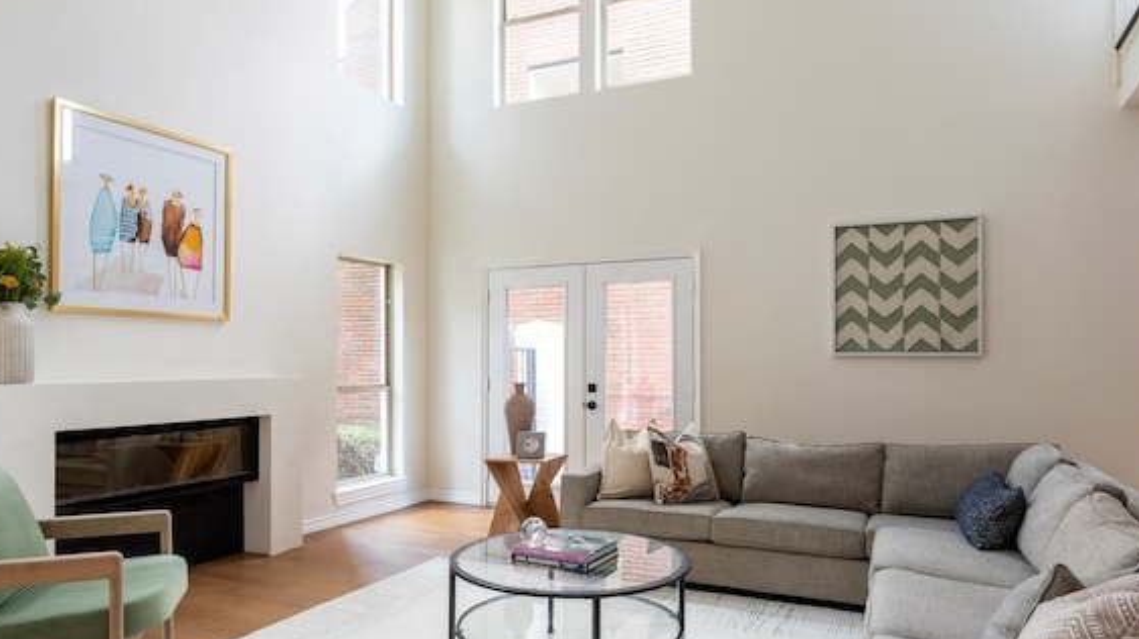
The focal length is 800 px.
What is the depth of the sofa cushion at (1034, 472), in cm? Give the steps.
Endpoints: (1051, 444), (1012, 486)
Actual size ≈ 26.5 cm
Size in the image = √((1051 − 1012)² + (486 − 444)²) = 57 px
Depth = focal length × actual size / size in the image = 800 × 26.5 / 57 = 371.9 cm
